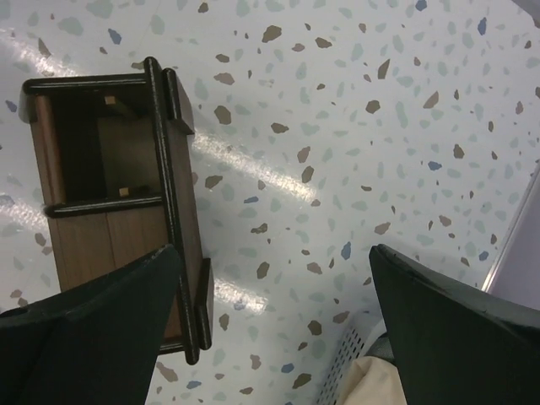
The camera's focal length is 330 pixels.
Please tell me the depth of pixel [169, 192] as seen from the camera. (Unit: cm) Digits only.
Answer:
20.9
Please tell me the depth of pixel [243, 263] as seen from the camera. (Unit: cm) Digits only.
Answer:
37.1
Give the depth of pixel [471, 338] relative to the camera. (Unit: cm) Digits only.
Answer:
7.2
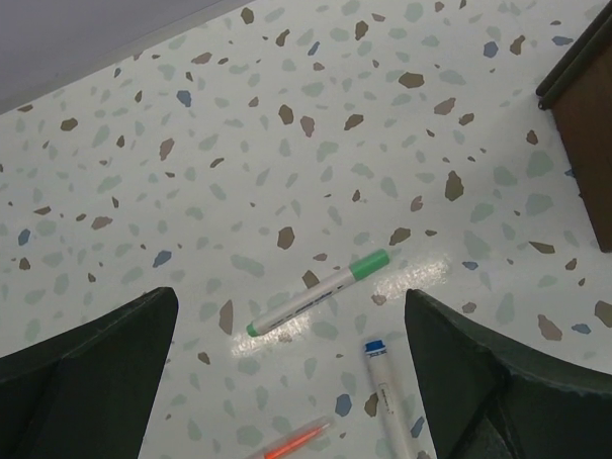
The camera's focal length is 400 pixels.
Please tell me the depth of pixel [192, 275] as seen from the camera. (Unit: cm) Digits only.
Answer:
33.2
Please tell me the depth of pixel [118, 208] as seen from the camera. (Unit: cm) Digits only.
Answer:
35.9
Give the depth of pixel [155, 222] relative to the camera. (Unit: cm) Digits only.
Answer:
34.9
